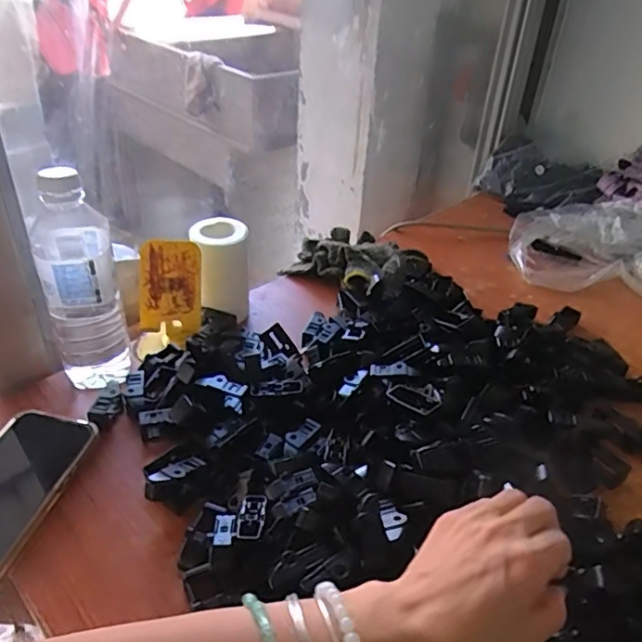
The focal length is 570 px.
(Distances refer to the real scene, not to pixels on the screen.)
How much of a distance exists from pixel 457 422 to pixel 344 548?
0.16m

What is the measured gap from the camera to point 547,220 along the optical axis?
857mm

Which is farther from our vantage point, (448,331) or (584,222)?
(584,222)

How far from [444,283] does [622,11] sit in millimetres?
616

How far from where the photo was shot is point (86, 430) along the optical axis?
518 millimetres

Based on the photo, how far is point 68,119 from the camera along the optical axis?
21.07 inches

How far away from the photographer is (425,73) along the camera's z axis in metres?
1.14

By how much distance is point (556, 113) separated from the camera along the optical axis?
1035 mm

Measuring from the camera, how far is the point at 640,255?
30.95 inches

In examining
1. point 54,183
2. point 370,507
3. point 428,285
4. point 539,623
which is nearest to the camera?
point 539,623

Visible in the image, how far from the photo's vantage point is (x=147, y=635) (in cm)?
27.3

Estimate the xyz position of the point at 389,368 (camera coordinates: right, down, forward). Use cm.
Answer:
(6.6, 4.6, 55.6)

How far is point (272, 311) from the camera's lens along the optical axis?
712mm

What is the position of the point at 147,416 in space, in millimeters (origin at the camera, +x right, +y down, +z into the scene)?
(-157, 86, 520)

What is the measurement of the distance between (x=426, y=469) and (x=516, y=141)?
0.75m

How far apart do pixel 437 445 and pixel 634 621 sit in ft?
0.55

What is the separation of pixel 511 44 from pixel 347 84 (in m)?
0.28

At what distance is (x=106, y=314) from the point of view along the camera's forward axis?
1.734ft

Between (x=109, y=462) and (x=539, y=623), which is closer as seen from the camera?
(x=539, y=623)

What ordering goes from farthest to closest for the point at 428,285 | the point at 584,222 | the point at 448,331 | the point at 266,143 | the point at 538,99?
the point at 266,143
the point at 538,99
the point at 584,222
the point at 428,285
the point at 448,331

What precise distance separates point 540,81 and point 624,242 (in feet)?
1.20

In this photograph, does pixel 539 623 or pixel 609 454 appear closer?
pixel 539 623

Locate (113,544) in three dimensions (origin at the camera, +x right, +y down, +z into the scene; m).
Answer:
(-0.162, 0.174, 0.447)
